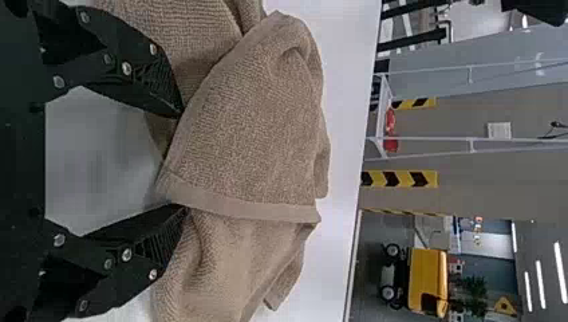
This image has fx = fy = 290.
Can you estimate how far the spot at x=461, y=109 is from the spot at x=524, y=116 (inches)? ~14.3in
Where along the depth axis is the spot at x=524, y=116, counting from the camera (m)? Maybe 1.847m.
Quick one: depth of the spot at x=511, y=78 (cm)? Roughly 208.3cm from the viewpoint.
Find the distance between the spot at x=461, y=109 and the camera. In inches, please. The depth is 81.8in.
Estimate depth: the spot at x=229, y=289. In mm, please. About 225mm from the camera.
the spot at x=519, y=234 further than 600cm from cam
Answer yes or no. yes
